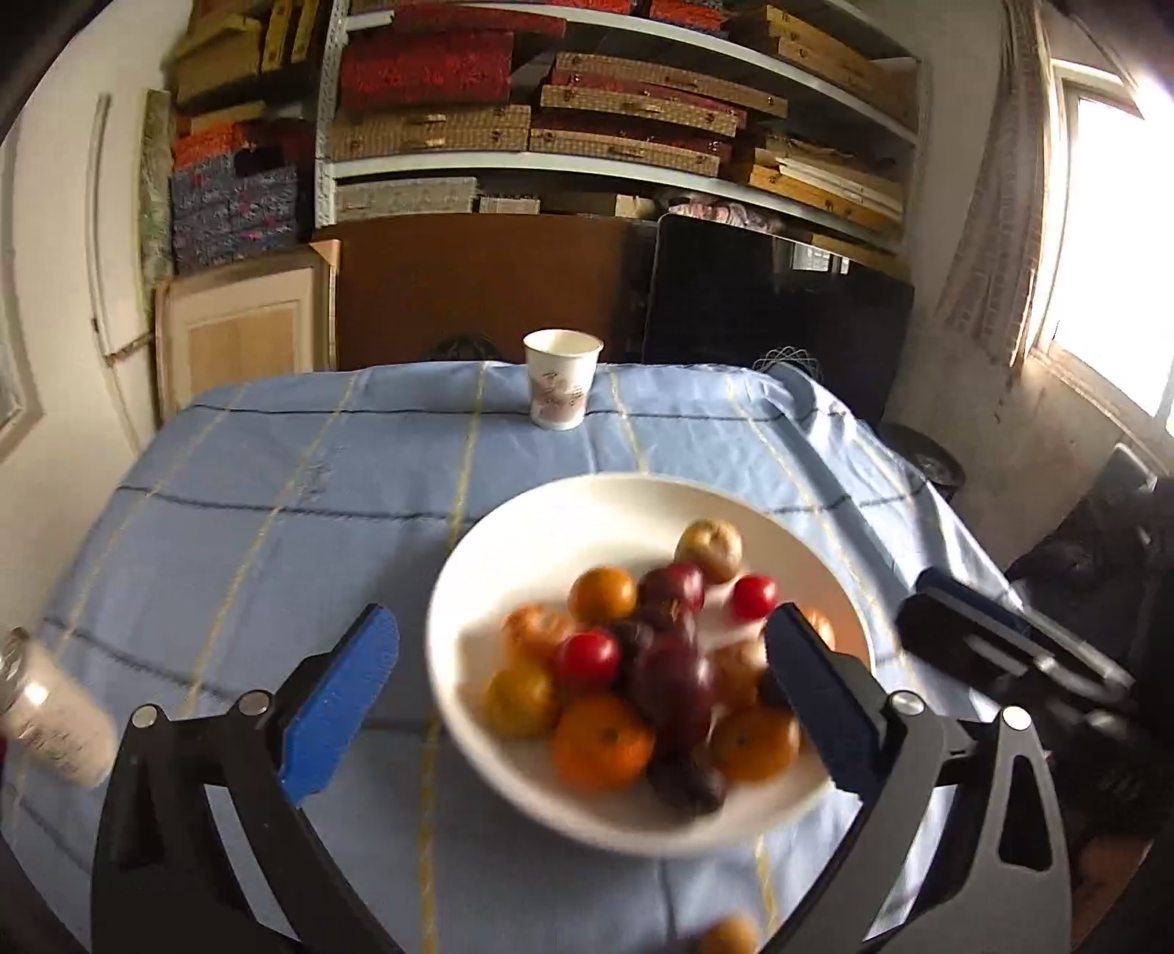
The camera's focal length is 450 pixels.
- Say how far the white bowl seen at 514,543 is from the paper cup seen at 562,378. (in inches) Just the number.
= 7.3
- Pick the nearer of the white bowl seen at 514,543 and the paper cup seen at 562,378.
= white bowl
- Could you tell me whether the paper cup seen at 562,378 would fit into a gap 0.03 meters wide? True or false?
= False.
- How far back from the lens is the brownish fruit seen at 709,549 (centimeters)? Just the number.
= 26.7
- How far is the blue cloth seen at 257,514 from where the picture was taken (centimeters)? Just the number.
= 29.7
